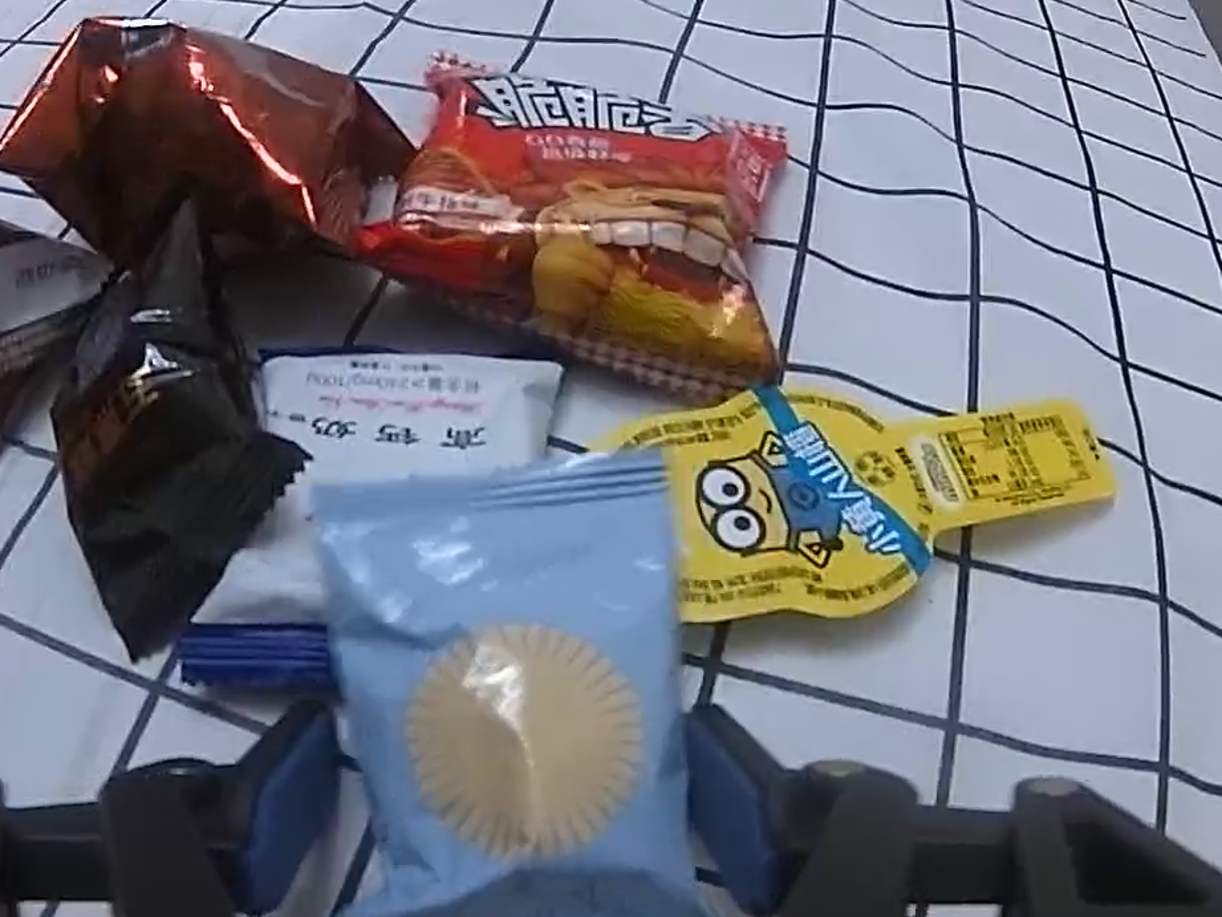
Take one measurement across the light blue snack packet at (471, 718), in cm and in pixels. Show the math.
Real size ≈ 4.7 cm
Endpoints: (348, 724), (678, 710)
Size in pixels = √((678 − 348)² + (724 − 710)²) = 330 px
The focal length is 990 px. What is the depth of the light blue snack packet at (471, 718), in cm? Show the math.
Distance from the camera = focal length × real size / size in pixels = 990 × 4.7 / 330 = 14.1 cm
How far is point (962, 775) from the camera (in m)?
0.163
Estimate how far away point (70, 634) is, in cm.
17.7
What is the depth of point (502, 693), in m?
0.133
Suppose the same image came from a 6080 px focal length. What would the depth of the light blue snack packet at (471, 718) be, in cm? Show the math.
Distance from the camera = focal length × real size / size in pixels = 6080 × 4.7 / 330 = 86.6 cm
